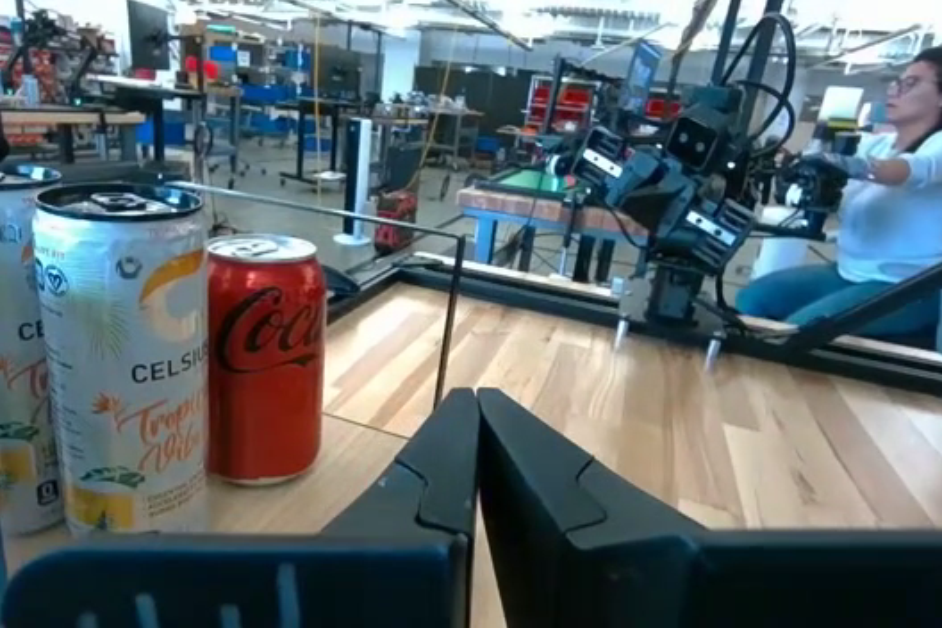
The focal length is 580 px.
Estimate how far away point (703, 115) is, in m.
0.544
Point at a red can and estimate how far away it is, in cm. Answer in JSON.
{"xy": [264, 272], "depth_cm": 26.8}
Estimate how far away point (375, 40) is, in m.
4.589
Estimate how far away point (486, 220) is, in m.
1.844
